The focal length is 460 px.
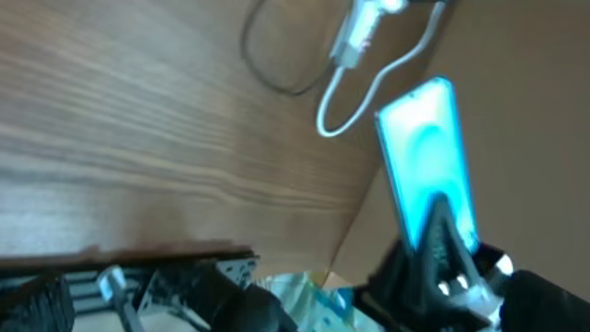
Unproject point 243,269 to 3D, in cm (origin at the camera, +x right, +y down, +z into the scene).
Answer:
(-8.0, 15.7, 70.8)

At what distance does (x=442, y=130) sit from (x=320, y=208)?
59.7 cm

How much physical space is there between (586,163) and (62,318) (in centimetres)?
99.6

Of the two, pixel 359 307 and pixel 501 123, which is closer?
pixel 359 307

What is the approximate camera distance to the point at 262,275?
32.66 inches

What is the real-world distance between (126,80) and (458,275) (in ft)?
1.08

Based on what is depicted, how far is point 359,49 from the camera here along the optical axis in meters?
0.70

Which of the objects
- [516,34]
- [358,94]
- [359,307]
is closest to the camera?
[359,307]

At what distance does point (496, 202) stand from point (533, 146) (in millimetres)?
136

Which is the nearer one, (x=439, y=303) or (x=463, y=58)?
(x=439, y=303)

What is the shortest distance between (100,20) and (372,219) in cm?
82.1

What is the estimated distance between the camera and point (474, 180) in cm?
97.6

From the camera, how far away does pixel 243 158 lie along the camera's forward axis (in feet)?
2.06

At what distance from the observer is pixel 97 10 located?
367 mm

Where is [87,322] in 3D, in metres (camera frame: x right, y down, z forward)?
(-0.222, 0.167, 0.494)

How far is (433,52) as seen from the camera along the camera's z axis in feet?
3.41

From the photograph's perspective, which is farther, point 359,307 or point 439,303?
point 359,307

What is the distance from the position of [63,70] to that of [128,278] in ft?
0.83

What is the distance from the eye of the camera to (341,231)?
1.06 metres

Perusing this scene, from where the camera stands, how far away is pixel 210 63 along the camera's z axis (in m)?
0.50

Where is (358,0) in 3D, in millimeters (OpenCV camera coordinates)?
(96, -251, 674)

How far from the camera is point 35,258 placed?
1.414 feet

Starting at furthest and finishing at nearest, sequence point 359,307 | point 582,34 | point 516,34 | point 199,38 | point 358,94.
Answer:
point 516,34, point 582,34, point 358,94, point 199,38, point 359,307
